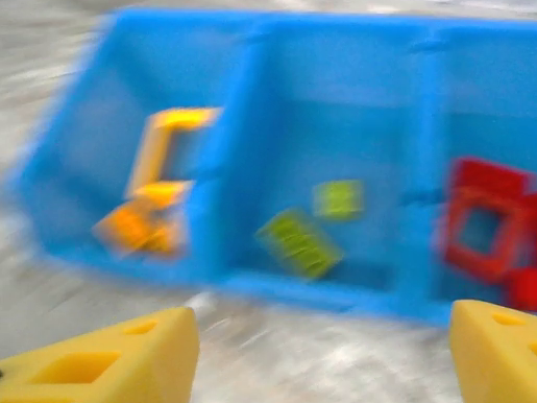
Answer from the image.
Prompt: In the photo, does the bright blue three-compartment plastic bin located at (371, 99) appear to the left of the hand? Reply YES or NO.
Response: NO.

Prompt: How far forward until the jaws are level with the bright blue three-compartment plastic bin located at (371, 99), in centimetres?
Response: That'd be 33.3 cm.

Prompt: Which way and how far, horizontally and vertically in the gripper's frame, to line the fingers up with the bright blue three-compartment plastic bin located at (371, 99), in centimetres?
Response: Go 5.4 cm right and 4.1 cm down.

